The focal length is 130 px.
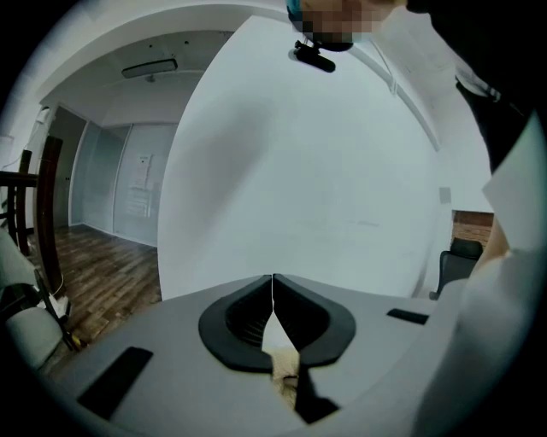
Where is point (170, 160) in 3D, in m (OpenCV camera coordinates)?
(-0.265, -0.143, 0.272)

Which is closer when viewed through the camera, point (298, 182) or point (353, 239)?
point (298, 182)

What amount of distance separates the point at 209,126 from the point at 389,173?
0.738 meters

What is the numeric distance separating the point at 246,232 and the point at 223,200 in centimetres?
10.2

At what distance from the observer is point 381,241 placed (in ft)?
1.535

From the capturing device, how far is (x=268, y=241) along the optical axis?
344mm

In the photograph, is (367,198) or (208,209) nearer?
(208,209)

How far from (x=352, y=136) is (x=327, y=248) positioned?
1.391ft

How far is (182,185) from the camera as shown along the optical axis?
0.285 metres

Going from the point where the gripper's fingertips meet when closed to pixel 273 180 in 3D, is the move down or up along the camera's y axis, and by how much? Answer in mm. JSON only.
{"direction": "up", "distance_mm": 146}

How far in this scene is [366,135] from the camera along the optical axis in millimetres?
414

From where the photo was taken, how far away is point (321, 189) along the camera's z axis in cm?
37.3

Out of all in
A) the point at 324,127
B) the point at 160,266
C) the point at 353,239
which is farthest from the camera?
the point at 353,239

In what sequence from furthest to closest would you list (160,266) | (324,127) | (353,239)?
(353,239) > (324,127) > (160,266)

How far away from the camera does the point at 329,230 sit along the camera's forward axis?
0.388 m

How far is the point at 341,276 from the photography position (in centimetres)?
41.5

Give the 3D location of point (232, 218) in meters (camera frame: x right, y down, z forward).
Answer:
(-0.099, 0.008, 0.320)

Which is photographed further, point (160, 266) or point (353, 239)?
point (353, 239)

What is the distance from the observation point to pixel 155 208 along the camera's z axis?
187.6 centimetres

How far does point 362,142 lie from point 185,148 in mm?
612

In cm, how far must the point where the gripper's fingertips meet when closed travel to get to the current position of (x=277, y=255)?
25.0

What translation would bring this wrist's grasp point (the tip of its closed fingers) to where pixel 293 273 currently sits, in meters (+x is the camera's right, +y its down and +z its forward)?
(0.059, 0.124, 0.257)

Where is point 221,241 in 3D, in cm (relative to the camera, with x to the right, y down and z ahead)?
(-12.9, 6.8, 31.6)

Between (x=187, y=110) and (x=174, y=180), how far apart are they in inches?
8.32

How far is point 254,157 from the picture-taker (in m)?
0.322

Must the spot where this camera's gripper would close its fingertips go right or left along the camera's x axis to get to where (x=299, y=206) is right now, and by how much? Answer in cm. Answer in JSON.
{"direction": "right", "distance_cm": 7.1}

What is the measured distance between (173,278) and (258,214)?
1.010 feet
